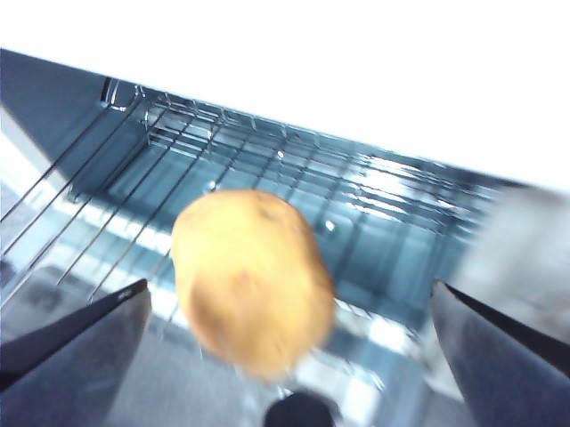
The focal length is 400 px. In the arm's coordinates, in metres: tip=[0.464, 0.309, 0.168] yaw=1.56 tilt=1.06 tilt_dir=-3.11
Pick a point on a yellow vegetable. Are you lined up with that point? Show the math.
Yellow vegetable: pixel (254, 285)
Spot straight below the gripper: (293, 308)
Gap right in the image: about -0.014 m
Gap up in the image: about 0.006 m
Image right, in the arm's axes = (cos(yaw), sin(yaw)) = (cos(1.56), sin(1.56)) = (0.011, 1.000)
Image up, in the arm's axes = (-sin(yaw), cos(yaw)) = (-1.000, 0.011)
Move = gap right * image right + gap up * image up = -0.014 * (0.011, 1.000) + 0.006 * (-1.000, 0.011) = (-0.006, -0.014) m
New position = tip + move = (0.464, 0.309) + (-0.006, -0.014) = (0.458, 0.295) m
Length of the move = sqrt((-0.006)^2 + (-0.014)^2) = 0.015 m
Lined up (within 0.02 m)? 0.015 < 0.02, so yes
